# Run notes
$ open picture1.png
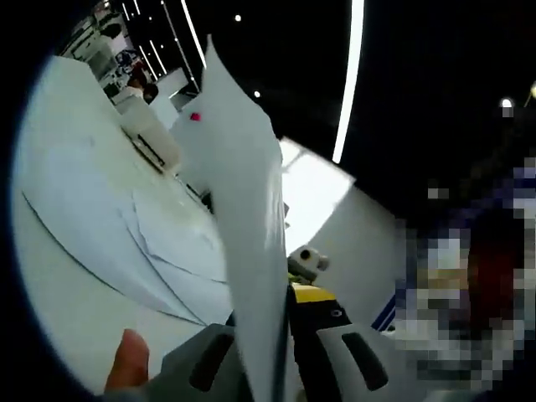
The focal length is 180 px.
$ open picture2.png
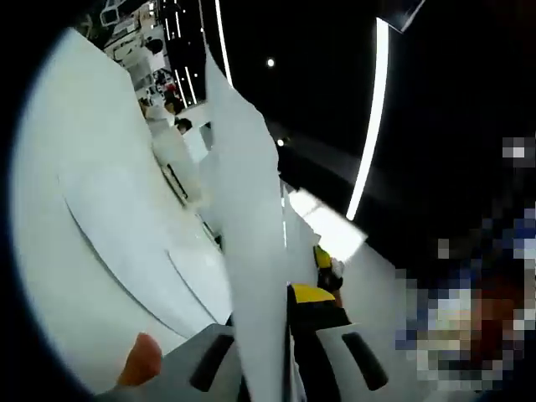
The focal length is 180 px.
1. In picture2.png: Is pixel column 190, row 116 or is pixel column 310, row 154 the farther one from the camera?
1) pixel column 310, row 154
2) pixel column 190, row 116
2) pixel column 190, row 116
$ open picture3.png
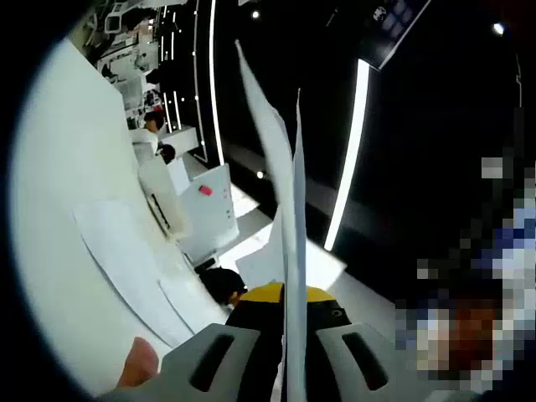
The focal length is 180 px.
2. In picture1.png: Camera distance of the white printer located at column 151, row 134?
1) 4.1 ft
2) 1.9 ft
2) 1.9 ft
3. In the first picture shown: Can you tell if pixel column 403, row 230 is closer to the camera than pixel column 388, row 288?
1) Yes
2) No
2) No
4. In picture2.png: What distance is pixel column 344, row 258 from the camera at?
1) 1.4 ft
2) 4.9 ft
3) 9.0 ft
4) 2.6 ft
3) 9.0 ft
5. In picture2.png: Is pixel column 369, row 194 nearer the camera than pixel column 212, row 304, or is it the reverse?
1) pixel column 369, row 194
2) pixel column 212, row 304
2) pixel column 212, row 304
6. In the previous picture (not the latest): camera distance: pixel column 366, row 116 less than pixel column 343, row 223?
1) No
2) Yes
2) Yes
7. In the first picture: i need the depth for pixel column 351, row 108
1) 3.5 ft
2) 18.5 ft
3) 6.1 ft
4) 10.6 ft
3) 6.1 ft
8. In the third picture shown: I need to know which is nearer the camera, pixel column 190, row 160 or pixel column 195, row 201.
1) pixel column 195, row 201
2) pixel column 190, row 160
1) pixel column 195, row 201
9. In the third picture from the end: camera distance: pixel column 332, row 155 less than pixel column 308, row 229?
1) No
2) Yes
1) No
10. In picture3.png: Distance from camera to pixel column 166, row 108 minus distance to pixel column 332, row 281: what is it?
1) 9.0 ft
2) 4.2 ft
1) 9.0 ft
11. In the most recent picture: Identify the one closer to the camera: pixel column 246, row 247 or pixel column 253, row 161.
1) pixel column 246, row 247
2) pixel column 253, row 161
1) pixel column 246, row 247
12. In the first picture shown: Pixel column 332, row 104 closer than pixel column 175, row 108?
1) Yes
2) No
2) No
